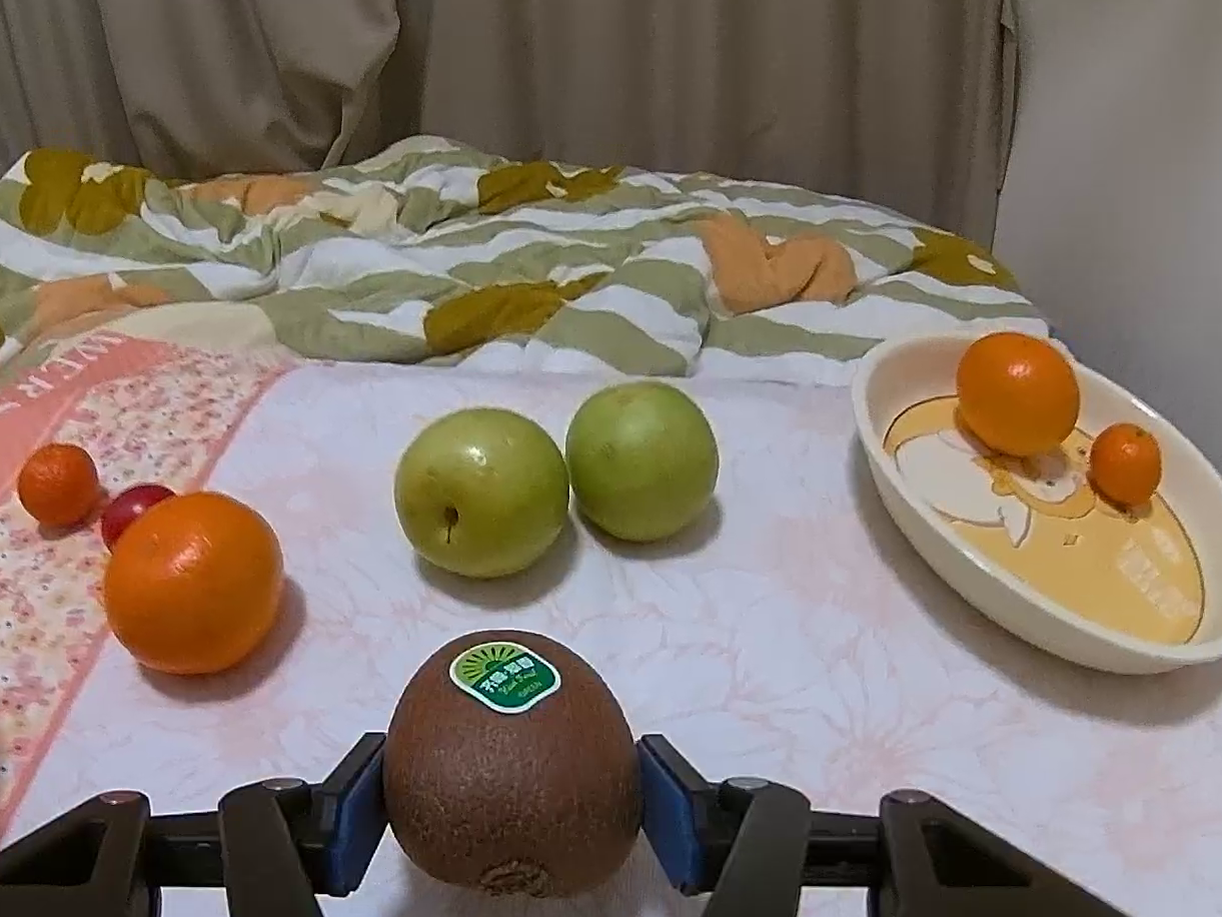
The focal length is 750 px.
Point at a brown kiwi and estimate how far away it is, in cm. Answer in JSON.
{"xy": [523, 798], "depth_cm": 11.5}
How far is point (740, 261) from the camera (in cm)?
78.4
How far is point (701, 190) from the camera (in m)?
1.060
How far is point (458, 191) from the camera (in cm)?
102.4
